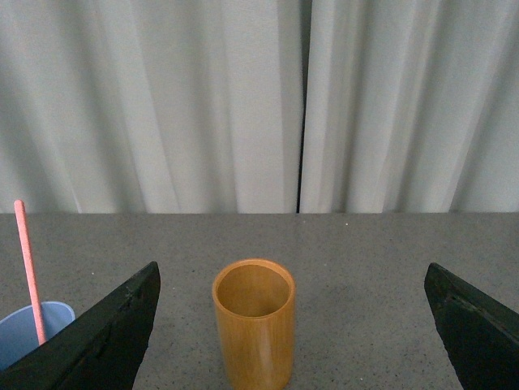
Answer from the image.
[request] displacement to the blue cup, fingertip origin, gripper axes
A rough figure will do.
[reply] About 0.25 m left, 0.21 m down and 0.13 m forward.
